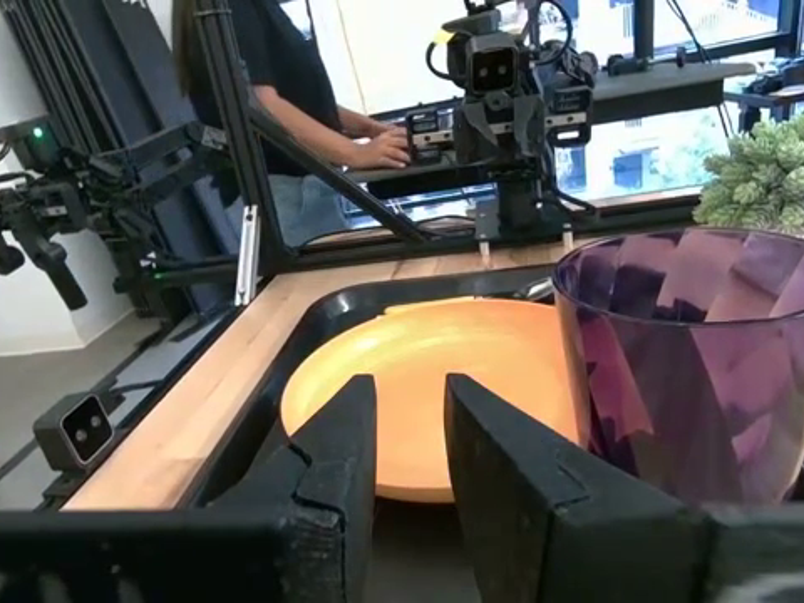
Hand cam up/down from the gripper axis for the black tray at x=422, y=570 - Down
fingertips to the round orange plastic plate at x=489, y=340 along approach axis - 34.2 cm
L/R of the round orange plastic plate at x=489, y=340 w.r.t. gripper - Right
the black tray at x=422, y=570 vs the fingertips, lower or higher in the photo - Lower
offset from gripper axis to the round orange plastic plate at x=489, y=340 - Right: 9.9 cm and down: 14.5 cm
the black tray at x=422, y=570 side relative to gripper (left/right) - Right
